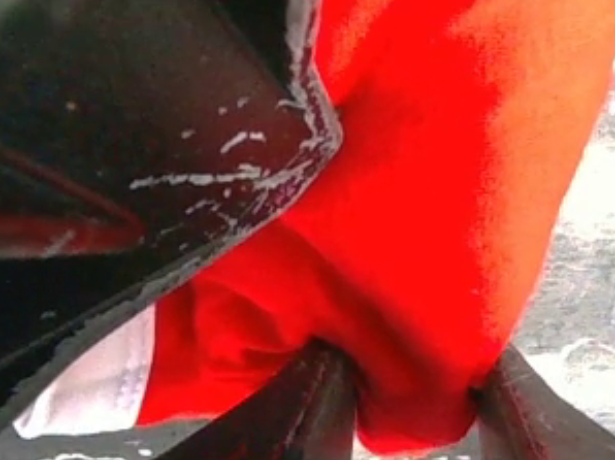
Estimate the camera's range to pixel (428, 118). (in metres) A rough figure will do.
Around 0.11 m.

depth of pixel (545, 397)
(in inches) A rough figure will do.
Around 4 in.

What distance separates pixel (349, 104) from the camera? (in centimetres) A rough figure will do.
Around 11 cm.

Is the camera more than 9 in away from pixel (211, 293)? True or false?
False.

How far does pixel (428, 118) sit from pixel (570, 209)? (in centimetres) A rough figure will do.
Around 6 cm.

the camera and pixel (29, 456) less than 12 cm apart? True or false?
False.

